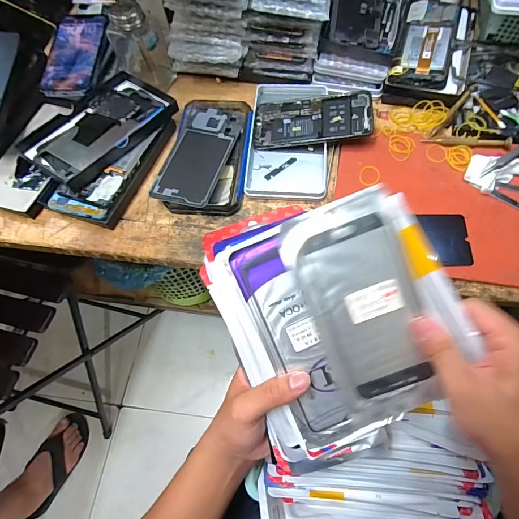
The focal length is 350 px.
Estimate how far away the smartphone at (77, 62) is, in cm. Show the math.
Edge pixels: (87, 15), (63, 98)
Actual size across the line of sight ≈ 11.8 cm
Size in the image = √((87 - 63)² + (98 - 15)²) = 86 px
Distance = focal length × actual size / size in the image = 350 × 11.8 / 86 = 48.0 cm
